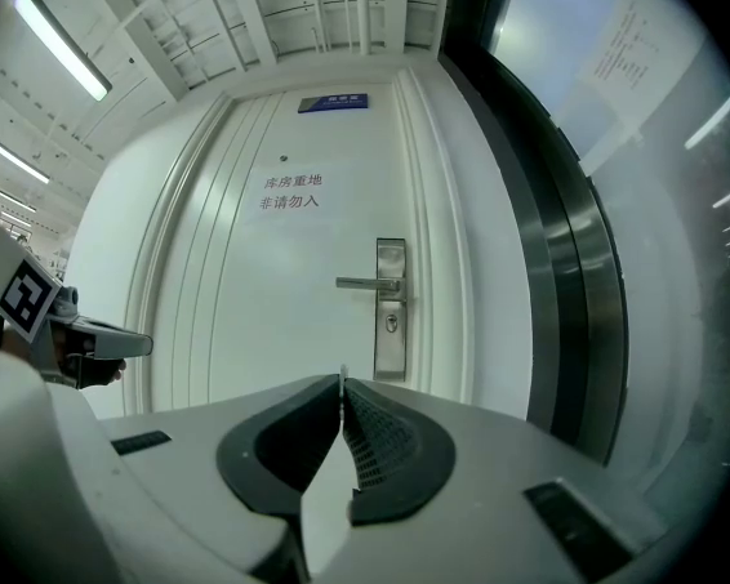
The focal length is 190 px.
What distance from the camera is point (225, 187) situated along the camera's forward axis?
0.521 m

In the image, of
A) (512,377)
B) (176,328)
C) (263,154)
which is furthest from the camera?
(263,154)

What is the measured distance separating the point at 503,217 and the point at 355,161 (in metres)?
0.469

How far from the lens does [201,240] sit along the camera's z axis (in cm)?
48.2

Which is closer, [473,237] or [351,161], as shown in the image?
[473,237]

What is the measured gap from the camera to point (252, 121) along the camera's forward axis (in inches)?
23.41

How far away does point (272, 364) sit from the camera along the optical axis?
0.423 m

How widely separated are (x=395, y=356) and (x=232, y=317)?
16.42 inches

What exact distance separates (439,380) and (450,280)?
0.215 metres

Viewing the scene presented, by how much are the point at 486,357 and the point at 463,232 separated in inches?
11.44

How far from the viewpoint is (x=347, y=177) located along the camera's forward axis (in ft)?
1.713

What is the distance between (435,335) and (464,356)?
7.6 centimetres

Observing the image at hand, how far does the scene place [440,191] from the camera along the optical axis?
45.6 cm

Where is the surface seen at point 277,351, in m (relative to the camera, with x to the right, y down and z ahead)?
(-0.205, 0.144, 0.429)

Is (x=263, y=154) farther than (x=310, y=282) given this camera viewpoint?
Yes

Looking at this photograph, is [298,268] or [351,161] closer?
[298,268]

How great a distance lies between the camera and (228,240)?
483 mm

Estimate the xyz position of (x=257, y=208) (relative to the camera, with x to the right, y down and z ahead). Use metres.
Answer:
(-0.322, -0.252, 0.503)

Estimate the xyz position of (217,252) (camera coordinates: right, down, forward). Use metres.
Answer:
(-0.435, -0.115, 0.475)

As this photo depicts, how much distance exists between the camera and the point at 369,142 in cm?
55.2

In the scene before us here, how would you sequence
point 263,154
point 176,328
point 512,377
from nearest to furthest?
point 512,377, point 176,328, point 263,154

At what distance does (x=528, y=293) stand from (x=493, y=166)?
412mm

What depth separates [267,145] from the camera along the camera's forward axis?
21.96 inches
